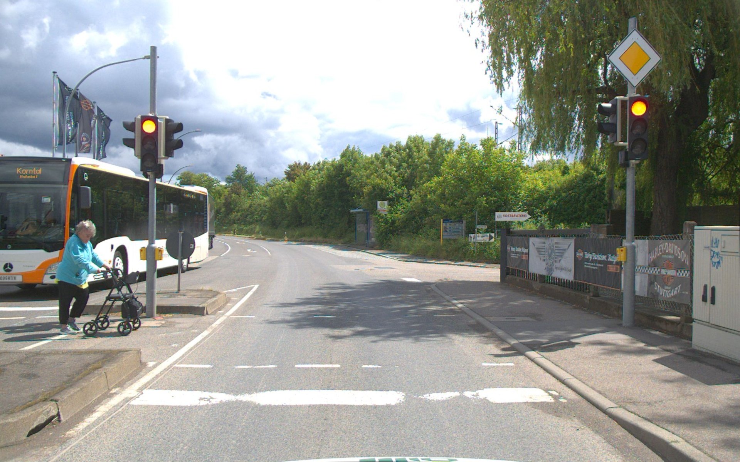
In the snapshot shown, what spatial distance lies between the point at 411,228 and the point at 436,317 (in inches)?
1279

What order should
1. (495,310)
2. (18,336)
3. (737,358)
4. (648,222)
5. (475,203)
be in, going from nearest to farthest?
(737,358), (18,336), (495,310), (648,222), (475,203)

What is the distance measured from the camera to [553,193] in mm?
37436

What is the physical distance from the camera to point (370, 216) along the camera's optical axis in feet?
155

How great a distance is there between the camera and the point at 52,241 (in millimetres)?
13028

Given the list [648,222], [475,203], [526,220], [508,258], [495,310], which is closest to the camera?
[495,310]

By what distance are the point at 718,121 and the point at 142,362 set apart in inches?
767

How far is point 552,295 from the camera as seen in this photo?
13.3m

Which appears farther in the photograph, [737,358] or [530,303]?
[530,303]

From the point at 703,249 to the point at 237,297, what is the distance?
9.43 meters

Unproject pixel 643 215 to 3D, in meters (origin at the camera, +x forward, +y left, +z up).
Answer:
(21.96, -9.43, 0.38)

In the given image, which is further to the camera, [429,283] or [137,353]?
[429,283]

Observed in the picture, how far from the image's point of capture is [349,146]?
63212 millimetres

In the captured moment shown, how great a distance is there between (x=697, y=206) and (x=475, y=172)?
52.7 ft

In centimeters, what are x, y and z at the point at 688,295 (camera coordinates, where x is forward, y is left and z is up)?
(809, -407, -84)

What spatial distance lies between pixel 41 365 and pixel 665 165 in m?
18.8

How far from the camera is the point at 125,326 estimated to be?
8.68 meters

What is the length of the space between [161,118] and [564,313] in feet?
24.3

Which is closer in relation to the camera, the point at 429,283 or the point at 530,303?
the point at 530,303

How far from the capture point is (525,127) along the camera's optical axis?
21.1 metres

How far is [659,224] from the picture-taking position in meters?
20.4

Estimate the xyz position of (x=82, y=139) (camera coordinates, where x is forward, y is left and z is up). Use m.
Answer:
(31.89, 15.05, 4.32)

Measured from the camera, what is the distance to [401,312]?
36.6ft
